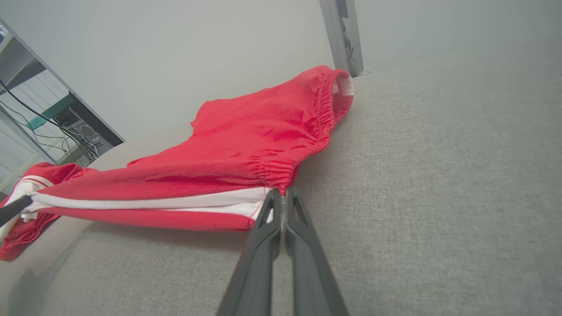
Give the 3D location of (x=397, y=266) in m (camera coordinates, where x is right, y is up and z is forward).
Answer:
(0.064, -0.050, 0.118)

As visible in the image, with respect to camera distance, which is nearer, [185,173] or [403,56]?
[185,173]

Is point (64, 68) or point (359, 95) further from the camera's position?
point (64, 68)

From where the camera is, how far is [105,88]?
0.796m

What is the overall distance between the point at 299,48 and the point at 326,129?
0.481m

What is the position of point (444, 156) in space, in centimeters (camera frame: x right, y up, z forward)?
(11.8, 1.4, 15.3)

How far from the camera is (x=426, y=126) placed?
18.2 cm

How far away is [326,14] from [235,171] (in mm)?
539

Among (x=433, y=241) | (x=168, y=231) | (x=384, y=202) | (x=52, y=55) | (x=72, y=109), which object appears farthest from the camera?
(x=72, y=109)

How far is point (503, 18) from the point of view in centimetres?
41.4

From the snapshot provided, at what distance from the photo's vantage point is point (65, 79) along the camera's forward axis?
0.793 m

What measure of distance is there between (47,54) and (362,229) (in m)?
1.164

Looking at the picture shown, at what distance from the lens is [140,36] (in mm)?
627

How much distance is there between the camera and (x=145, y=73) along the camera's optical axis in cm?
71.8

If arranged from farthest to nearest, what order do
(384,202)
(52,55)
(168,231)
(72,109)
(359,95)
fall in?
(72,109) > (52,55) > (359,95) > (168,231) > (384,202)

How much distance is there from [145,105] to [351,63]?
2.463ft

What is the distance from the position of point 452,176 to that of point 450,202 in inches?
0.88

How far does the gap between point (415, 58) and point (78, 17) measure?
962mm

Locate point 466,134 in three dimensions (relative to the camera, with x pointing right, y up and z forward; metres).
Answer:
(0.141, 0.032, 0.160)

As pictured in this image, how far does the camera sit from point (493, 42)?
450 millimetres

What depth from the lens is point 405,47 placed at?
509 millimetres

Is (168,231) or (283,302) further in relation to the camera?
(168,231)

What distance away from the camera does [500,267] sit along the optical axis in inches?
3.94
